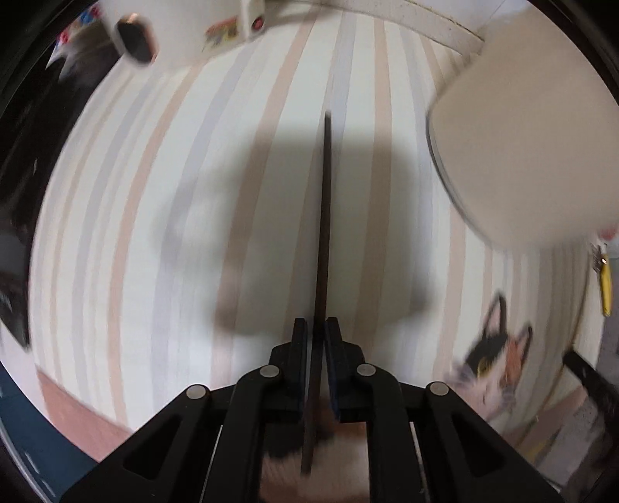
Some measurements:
Order the surface at x=219, y=401 and the surface at x=118, y=229 by distance to the camera: which is closest?
=> the surface at x=219, y=401
Say which is nearer to the lens: the surface at x=508, y=281 or the surface at x=342, y=444.
=> the surface at x=342, y=444
How far off is the dark chopstick at pixel x=323, y=240 from whoever took this picture?
=> 0.135 m
The surface at x=418, y=280 — depth?
=> 0.142 m
What's the distance from my viewpoint to the surface at x=369, y=172?
=> 0.143 m
Measure how far the dark chopstick at pixel x=323, y=240 and the surface at x=342, y=444 are from each other.
=> 0.137 m
Guess how far the surface at x=191, y=145 is from the lens.
=> 0.130 m
